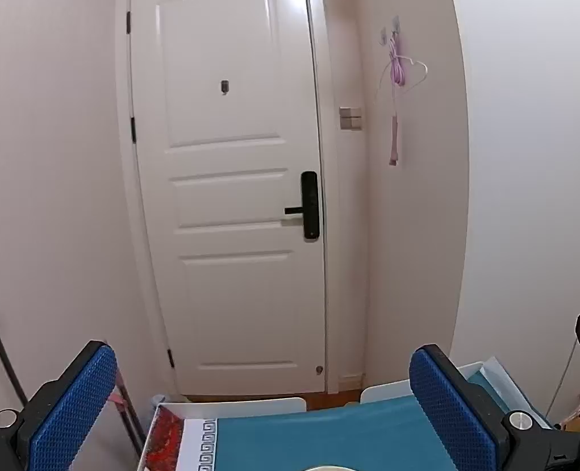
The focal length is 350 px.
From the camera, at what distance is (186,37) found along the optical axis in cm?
110.3

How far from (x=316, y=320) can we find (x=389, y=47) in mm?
1062

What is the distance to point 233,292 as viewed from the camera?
1349 mm

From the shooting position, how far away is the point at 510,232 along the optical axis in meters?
0.629

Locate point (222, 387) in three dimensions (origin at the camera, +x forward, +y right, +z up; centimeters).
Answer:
(146.4, -30.3, -69.2)

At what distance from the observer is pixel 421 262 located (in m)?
0.859

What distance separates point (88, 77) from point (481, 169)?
43.16 inches

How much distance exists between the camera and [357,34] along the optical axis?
1.186m

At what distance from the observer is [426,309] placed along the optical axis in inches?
32.65

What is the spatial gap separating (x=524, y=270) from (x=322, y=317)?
89.8 cm

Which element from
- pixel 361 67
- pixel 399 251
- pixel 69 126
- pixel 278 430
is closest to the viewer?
pixel 278 430

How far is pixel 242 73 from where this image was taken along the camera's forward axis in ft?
3.832

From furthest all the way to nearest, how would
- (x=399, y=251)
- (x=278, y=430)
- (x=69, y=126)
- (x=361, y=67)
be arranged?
(x=361, y=67)
(x=399, y=251)
(x=69, y=126)
(x=278, y=430)

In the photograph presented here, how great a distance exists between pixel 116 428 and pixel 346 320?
1001 millimetres

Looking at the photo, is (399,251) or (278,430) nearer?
(278,430)

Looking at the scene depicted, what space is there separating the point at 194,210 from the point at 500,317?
1.057m

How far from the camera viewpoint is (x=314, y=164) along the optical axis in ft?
4.177

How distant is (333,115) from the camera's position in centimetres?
124.0

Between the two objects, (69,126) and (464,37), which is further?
(69,126)

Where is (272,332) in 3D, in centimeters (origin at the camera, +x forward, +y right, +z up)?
(141.0, -7.1, -40.0)

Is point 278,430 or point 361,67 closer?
point 278,430

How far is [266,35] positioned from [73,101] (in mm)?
721

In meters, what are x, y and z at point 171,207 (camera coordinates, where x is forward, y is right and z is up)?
(1.244, -0.438, 0.107)
